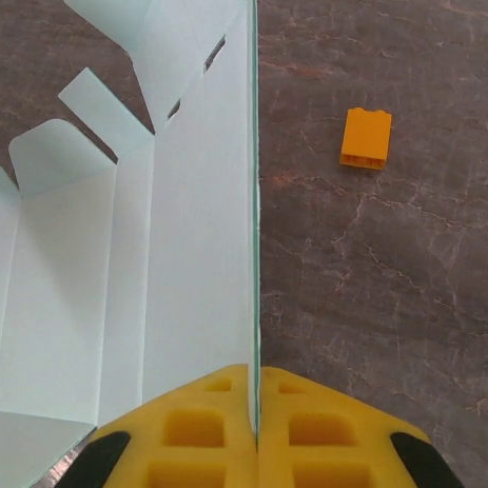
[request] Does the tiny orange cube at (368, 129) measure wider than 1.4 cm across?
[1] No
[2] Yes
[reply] [2]
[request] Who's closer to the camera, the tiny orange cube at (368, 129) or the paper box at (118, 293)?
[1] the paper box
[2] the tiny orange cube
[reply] [1]
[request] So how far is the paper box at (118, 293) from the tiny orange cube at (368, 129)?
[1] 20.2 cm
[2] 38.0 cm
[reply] [1]
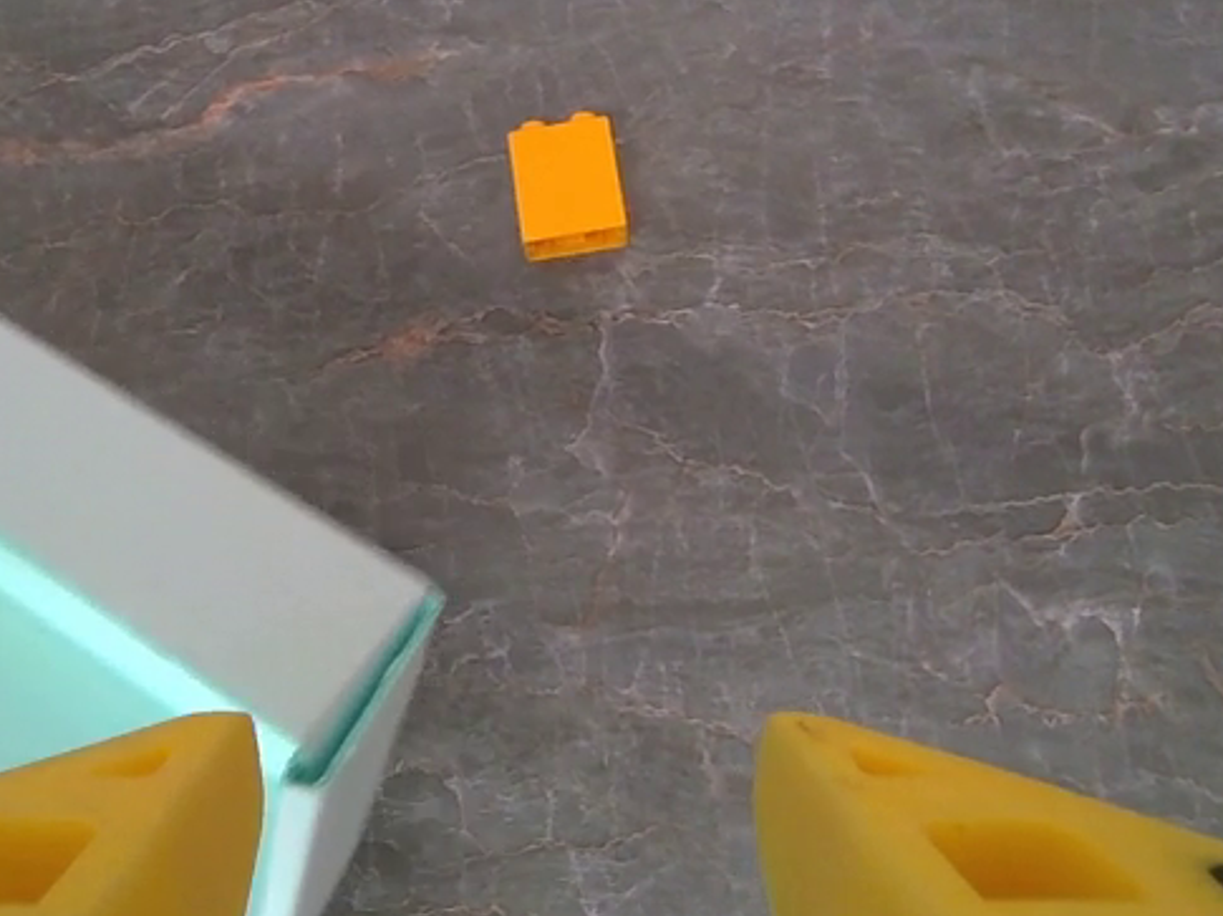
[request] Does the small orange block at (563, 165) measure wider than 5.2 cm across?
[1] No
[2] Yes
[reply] [1]
